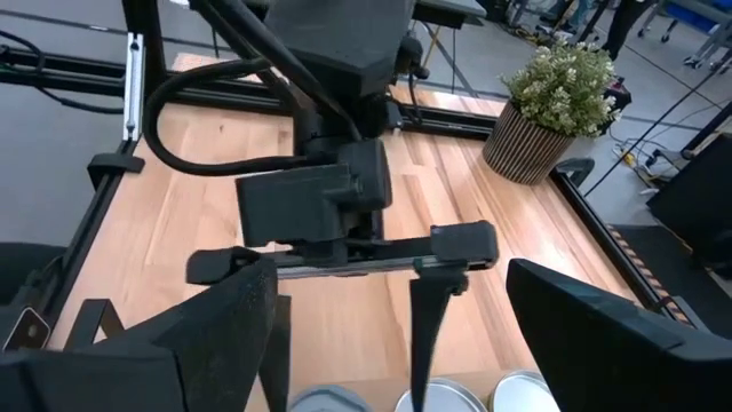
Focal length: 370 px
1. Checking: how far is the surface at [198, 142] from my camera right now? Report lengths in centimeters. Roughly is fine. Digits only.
56
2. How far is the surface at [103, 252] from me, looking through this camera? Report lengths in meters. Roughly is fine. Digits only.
0.40
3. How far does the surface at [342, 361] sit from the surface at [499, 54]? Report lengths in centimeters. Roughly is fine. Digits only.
416
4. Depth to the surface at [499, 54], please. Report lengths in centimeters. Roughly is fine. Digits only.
386
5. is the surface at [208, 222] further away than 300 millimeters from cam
yes
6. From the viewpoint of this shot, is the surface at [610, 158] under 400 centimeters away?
yes
